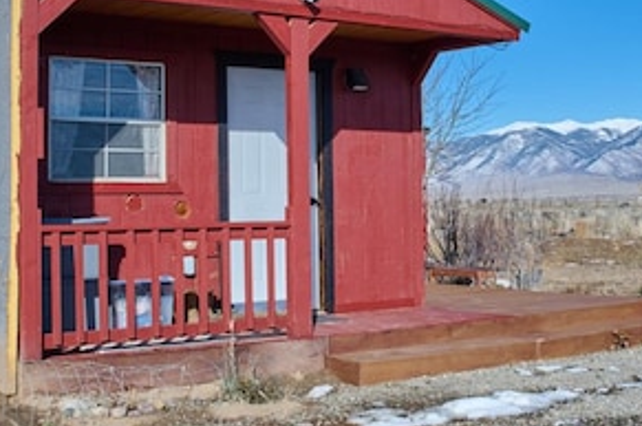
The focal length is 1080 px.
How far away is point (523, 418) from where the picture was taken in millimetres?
6450

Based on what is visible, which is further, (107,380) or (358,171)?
(358,171)

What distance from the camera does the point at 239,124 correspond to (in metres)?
9.05

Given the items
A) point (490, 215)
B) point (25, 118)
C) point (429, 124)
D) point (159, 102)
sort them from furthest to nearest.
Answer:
point (429, 124) → point (490, 215) → point (159, 102) → point (25, 118)

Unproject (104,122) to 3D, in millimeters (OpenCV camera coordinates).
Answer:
(-1673, -704, 8374)

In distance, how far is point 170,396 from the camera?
7112mm

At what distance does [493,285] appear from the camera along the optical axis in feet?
40.9

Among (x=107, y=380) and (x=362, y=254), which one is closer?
(x=107, y=380)

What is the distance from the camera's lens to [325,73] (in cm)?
937

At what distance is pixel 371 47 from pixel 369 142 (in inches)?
33.8

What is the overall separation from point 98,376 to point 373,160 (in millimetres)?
3563

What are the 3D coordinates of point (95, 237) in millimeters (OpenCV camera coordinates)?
(-1480, 155, 7170)

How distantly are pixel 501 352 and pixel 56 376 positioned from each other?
10.9 feet

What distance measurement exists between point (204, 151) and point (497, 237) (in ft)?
21.7

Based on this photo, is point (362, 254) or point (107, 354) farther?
point (362, 254)

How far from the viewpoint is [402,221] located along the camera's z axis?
9714mm

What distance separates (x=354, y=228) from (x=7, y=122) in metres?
3.46

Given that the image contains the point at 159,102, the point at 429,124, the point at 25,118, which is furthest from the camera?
the point at 429,124

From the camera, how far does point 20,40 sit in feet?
22.4

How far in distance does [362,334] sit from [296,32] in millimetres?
2294

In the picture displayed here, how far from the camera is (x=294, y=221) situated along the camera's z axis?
783cm

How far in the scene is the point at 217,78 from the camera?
8.87 m

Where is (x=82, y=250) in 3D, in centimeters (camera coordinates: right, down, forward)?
(-155, 24, 709)
